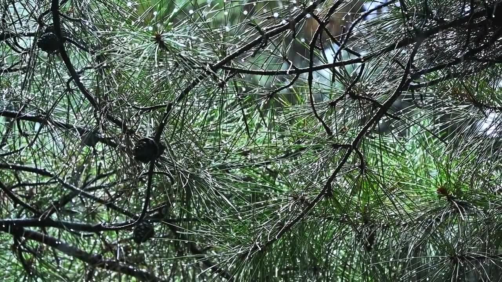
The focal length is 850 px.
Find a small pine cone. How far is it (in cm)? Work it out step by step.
Location: (147, 150)
Opposite edges: (133, 152), (163, 147)
Size in the image = sqrt((163 - 133)^2 + (152 - 147)^2) = 30 px
Physical size ≈ 4.6 cm
Distance = focal length * physical size / size in the image = 850 * 4.6 / 30 = 130.3 cm
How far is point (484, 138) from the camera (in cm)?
158.4
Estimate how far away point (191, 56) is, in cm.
122.9
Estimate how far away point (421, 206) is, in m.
1.679
